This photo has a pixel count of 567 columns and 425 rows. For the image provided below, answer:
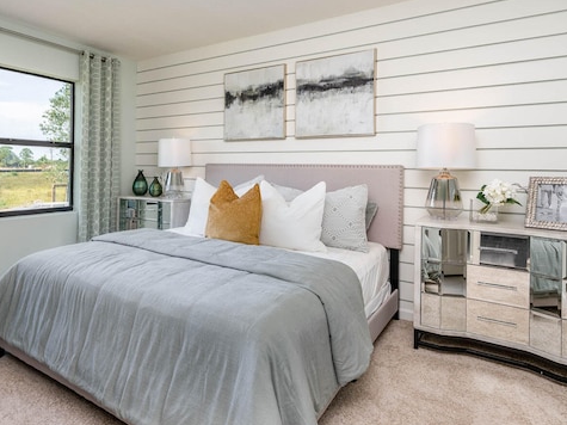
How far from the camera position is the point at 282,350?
135 centimetres

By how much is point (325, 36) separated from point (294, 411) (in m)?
2.91

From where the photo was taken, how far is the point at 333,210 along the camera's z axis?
2758 mm

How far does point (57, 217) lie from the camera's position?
368cm

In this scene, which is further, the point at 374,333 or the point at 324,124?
the point at 324,124

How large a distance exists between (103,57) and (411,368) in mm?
3985

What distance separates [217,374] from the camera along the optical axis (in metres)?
1.33

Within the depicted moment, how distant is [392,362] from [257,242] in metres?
1.09

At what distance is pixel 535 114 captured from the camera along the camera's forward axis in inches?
103

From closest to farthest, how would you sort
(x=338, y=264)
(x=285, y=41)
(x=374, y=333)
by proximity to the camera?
1. (x=338, y=264)
2. (x=374, y=333)
3. (x=285, y=41)

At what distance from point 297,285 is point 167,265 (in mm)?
672

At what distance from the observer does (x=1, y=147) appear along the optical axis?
3267mm

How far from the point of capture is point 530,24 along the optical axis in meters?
2.61

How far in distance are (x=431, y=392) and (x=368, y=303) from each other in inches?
21.7

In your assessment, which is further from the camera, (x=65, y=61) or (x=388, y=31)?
(x=65, y=61)

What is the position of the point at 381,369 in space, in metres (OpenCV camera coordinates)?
(0.55, 0.90, 2.25)

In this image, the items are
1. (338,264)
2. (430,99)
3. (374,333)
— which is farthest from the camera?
(430,99)

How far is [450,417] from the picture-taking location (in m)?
1.83

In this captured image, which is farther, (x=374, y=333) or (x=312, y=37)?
(x=312, y=37)

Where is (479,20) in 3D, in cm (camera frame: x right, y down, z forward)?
(132, -130, 274)

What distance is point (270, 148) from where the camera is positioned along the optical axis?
3569 mm

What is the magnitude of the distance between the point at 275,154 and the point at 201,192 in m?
0.83

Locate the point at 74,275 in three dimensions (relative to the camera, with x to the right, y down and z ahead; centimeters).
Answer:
(-104, 31, 180)
